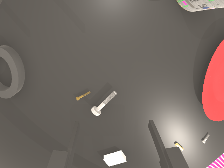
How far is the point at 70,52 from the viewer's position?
216 mm

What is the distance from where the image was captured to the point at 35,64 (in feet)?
0.724

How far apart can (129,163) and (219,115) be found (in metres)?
0.278

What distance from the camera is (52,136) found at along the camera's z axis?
286 mm

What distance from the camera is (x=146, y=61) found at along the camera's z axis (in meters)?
0.226

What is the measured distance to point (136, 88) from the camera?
0.802ft

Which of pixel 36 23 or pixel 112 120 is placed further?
pixel 112 120

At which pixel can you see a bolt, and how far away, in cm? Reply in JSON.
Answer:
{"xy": [97, 109], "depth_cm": 24.3}

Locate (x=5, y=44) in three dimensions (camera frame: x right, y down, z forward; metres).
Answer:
(-0.218, -0.080, 0.202)

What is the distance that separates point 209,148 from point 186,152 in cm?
11.3

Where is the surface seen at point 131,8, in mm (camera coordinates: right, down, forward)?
(33, -124, 193)

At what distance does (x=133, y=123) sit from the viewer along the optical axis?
0.274 metres

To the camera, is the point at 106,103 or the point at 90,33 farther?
the point at 106,103

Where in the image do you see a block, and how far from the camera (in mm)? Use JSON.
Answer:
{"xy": [114, 158], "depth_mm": 293}

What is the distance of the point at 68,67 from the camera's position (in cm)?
22.6

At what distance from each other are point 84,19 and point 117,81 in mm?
121

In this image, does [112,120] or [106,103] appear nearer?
[106,103]

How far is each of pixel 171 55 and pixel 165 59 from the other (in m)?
0.014

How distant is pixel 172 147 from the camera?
12.30 inches
